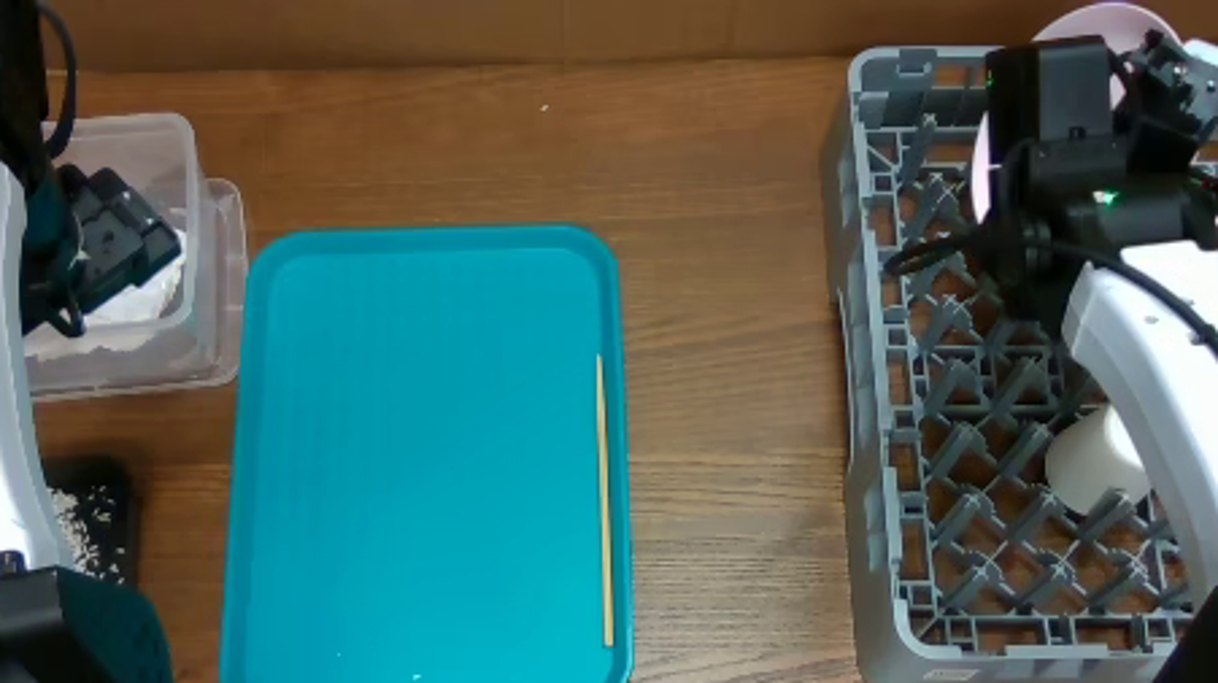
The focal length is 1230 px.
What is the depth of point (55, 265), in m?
0.634
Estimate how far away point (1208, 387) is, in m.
0.507
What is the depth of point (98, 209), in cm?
68.1
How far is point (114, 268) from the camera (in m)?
0.675
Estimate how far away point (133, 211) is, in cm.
70.6
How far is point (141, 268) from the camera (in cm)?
69.6
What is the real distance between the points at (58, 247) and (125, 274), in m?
0.062
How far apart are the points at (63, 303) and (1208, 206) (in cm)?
63.0
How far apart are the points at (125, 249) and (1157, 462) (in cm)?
53.4
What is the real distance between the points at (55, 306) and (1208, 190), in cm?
63.7
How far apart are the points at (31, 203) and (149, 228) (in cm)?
13.2
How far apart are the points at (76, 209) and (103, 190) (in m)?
0.039
